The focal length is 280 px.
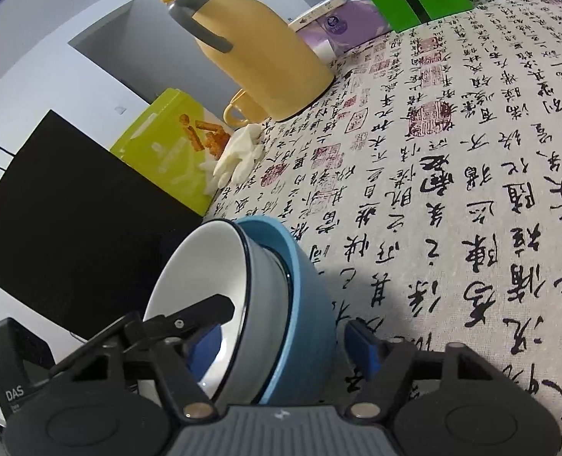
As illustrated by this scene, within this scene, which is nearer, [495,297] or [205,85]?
[495,297]

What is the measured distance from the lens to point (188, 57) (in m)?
3.03

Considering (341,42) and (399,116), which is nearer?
(399,116)

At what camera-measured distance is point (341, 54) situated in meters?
0.53

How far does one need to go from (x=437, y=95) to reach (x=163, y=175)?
1.368ft

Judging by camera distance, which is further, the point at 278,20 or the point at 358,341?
the point at 278,20

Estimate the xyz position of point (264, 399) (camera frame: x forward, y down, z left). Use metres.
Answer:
(0.084, 0.058, 0.006)

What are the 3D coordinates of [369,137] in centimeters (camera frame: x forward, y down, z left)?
(28.0, -9.8, -9.2)

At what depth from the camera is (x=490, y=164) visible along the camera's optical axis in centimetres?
15.8

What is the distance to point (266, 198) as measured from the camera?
35.8 cm

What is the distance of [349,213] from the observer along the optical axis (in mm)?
234

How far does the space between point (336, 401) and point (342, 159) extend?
22.8cm

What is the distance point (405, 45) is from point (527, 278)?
0.43 meters

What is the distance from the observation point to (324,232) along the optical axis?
24.1 centimetres

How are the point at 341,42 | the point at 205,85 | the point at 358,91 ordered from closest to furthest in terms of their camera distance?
the point at 358,91 < the point at 341,42 < the point at 205,85

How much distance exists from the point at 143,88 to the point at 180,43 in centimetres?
118.2

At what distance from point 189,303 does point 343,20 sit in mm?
605

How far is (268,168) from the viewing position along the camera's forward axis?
41.1 centimetres

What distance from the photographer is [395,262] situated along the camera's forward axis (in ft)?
0.57

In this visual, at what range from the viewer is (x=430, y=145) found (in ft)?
0.69

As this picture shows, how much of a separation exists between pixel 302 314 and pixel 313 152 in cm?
27.1

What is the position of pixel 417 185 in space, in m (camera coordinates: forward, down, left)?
(0.197, -0.034, -0.103)

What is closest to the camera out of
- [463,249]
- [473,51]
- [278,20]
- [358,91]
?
[463,249]
